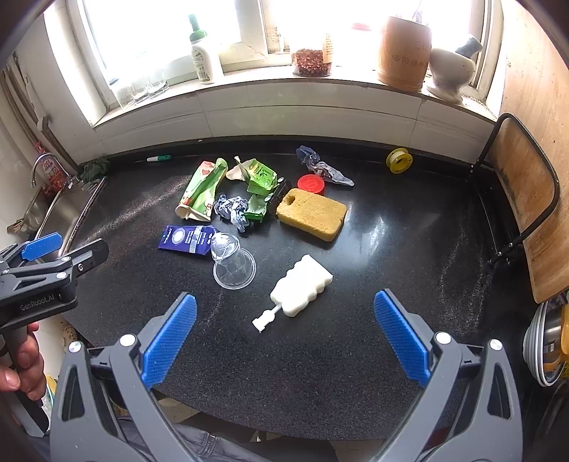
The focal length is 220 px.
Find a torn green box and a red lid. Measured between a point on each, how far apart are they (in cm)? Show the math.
Torn green box: pixel (261, 175), depth ~ 38.0 cm
Red lid: pixel (310, 184), depth ~ 38.8 cm
Offset in the image plane ~ 9.0 cm
Depth offset = 38.8 - 38.0 = 0.8 cm
Straight-line distance = sqrt(offset in the image plane**2 + depth offset**2) = sqrt(9.0**2 + 0.8**2) = 9.0 cm
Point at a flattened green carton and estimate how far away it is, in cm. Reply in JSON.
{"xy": [202, 189], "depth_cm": 39.6}
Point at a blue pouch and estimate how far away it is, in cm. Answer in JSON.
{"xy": [187, 240], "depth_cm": 35.3}
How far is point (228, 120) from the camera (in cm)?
42.1
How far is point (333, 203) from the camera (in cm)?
34.7
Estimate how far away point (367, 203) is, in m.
0.374
